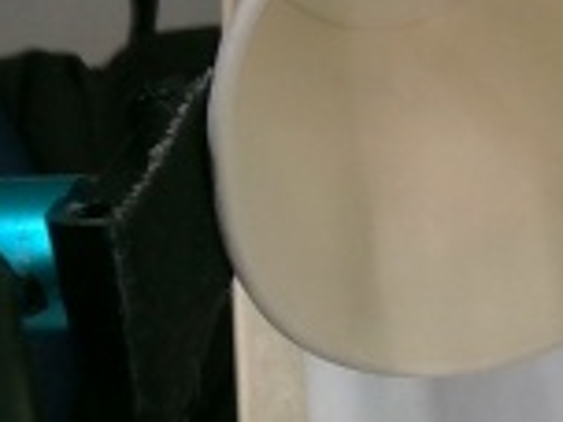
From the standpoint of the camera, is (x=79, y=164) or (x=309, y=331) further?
(x=79, y=164)

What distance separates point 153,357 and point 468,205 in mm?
55

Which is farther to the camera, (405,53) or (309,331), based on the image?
(405,53)

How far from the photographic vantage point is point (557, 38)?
0.116 metres

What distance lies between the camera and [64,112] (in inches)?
14.75

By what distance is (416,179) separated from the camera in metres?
0.120

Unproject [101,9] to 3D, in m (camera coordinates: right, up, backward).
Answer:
(-0.223, 0.259, -1.064)

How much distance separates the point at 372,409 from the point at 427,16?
9.2cm

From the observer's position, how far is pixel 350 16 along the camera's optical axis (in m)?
0.152

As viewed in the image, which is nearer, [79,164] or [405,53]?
[405,53]

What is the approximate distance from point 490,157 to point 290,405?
0.094m

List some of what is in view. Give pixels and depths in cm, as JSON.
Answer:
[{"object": "paper cup", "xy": [475, 94], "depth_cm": 13.0}]

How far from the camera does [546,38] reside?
119 mm

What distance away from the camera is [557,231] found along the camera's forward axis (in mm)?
107

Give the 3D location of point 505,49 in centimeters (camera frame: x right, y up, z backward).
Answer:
(3.7, 2.7, -12.9)

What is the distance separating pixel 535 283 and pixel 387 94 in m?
0.046

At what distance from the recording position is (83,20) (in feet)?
3.477

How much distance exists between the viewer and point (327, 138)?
0.121 metres
